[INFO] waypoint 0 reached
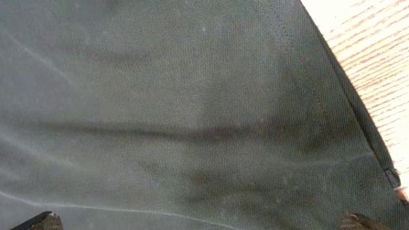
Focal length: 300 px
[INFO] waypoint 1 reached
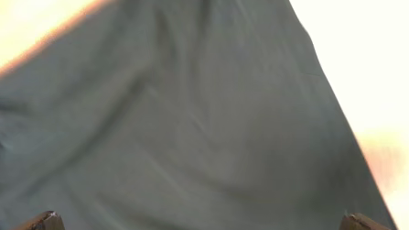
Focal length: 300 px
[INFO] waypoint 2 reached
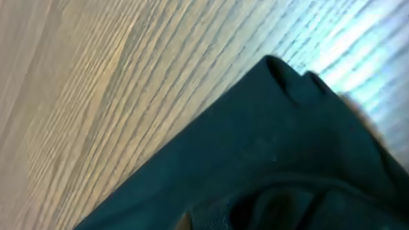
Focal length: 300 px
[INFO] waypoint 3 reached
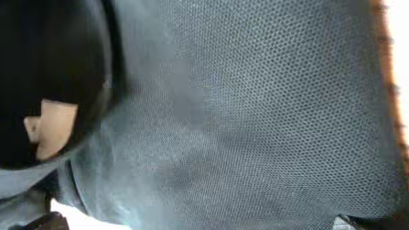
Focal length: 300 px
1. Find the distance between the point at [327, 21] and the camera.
7.9 cm
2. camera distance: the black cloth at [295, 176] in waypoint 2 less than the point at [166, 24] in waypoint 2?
yes
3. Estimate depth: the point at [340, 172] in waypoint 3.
8.9 cm
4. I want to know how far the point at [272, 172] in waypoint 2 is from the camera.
17.6 cm
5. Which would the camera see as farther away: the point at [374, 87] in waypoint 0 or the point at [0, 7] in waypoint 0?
the point at [0, 7] in waypoint 0
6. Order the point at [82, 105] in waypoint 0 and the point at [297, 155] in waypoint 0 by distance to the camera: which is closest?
the point at [297, 155] in waypoint 0
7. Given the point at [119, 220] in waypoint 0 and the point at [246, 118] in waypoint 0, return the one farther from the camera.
the point at [119, 220] in waypoint 0
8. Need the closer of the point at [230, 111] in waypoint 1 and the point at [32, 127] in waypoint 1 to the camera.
the point at [230, 111] in waypoint 1
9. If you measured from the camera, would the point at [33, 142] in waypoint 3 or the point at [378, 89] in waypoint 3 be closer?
the point at [378, 89] in waypoint 3
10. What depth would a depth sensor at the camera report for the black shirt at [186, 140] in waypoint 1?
28.0 cm
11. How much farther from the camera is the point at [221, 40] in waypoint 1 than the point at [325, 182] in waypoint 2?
10.2 cm
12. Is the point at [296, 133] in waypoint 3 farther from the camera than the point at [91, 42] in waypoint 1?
no
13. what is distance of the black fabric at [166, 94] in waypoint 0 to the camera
20.0 cm
